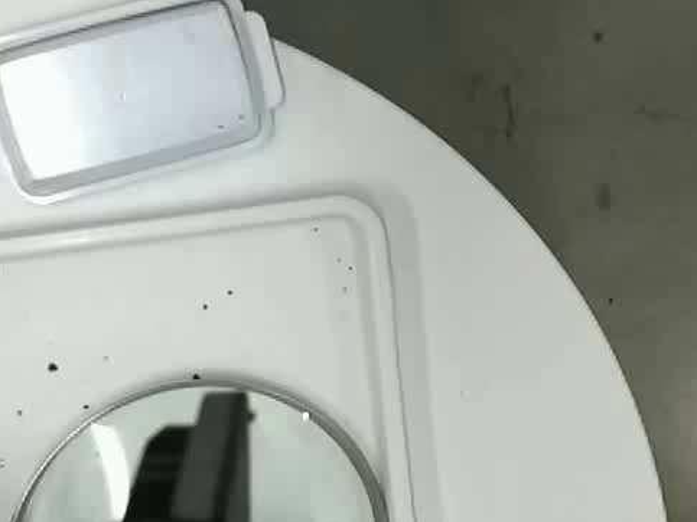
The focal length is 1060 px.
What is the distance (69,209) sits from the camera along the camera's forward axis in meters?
0.647

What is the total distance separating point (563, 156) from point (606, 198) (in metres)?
0.087

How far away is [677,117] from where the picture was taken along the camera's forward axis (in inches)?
58.59

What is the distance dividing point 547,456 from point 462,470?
0.192 ft

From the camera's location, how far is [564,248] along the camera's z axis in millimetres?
1481

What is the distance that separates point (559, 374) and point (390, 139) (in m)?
0.192

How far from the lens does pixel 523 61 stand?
144.5 cm

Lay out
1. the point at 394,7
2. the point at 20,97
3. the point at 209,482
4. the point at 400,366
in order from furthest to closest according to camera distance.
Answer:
the point at 394,7, the point at 400,366, the point at 20,97, the point at 209,482

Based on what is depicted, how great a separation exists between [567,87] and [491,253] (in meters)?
0.833

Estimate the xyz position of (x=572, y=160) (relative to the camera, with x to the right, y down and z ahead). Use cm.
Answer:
(30.7, -13.7, 147.0)

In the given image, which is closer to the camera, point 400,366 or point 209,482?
point 209,482

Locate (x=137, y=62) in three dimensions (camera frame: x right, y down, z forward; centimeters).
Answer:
(-12.5, -11.7, 63.2)

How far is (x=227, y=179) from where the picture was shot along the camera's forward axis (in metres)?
0.657

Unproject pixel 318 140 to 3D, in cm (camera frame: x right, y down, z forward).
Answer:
(-1.9, -7.5, 66.2)

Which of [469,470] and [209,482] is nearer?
[209,482]

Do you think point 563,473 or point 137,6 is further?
point 563,473

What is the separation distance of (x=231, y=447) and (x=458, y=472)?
22.88 inches

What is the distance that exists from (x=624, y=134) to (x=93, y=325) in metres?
1.005

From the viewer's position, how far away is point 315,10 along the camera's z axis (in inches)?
54.84

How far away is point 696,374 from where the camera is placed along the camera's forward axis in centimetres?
153.1

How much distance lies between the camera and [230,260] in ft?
2.181

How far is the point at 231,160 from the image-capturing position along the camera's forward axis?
0.656 meters

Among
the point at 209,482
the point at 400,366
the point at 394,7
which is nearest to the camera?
the point at 209,482
